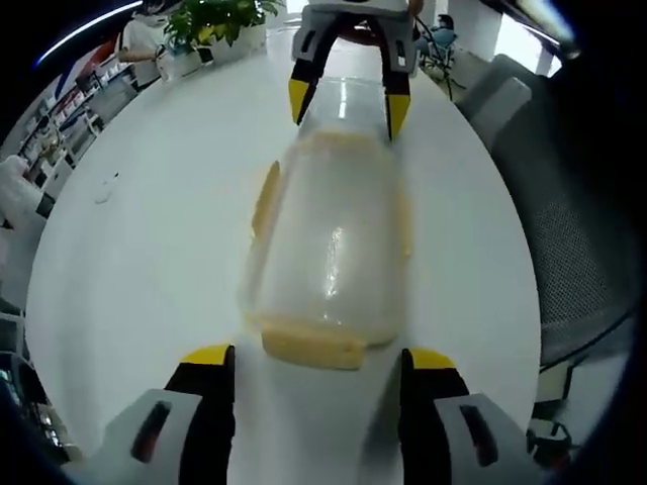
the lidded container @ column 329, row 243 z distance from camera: 155 mm
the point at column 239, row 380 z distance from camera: 117 mm
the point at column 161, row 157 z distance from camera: 224 mm
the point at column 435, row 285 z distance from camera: 139 mm
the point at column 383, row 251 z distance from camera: 151 mm
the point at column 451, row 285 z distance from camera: 139 mm
